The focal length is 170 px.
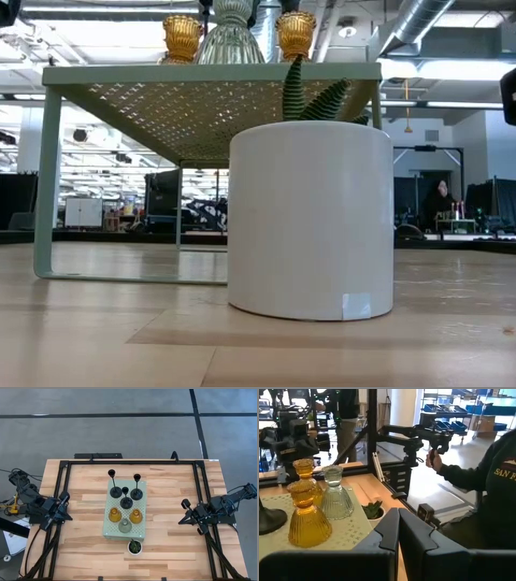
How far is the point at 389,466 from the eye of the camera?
3.120 feet

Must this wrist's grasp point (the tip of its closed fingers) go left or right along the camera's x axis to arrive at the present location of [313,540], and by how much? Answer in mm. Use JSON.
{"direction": "left", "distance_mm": 126}

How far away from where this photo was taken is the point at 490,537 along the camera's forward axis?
28.89 inches

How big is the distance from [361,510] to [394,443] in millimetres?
724

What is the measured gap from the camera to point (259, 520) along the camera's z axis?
0.948 ft

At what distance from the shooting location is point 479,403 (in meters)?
4.266

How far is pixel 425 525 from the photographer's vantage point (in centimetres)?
7.9

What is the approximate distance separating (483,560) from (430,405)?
468.6 centimetres

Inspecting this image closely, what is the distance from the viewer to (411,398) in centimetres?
386.2

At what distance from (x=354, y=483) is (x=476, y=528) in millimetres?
596

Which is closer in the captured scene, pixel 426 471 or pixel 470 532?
pixel 470 532

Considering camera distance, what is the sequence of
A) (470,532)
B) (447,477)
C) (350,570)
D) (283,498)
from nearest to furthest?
(350,570)
(283,498)
(470,532)
(447,477)

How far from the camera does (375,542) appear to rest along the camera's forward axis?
0.063 m

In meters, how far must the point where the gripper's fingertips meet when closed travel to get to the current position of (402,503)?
0.546

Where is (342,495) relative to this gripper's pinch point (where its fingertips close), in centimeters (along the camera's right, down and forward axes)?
(-9.7, 0.2, 23.5)

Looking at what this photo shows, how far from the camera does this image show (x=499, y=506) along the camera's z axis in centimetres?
68.7

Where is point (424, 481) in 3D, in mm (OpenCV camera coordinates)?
(596, -56, 2851)

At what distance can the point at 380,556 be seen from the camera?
35 millimetres

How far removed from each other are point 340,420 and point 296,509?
2.245 meters

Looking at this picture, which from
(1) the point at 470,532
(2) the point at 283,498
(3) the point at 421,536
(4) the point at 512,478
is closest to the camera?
(3) the point at 421,536

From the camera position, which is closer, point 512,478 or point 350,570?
point 350,570

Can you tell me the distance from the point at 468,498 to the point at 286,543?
250.5 cm

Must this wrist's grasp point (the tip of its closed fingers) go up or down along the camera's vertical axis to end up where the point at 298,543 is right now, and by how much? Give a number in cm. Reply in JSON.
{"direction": "down", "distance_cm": 7.2}

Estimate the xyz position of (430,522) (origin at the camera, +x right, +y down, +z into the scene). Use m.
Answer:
(0.135, 0.117, 0.547)

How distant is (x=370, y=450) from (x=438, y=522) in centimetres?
49.8

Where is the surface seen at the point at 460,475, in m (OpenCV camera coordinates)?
(0.357, -0.046, 0.862)
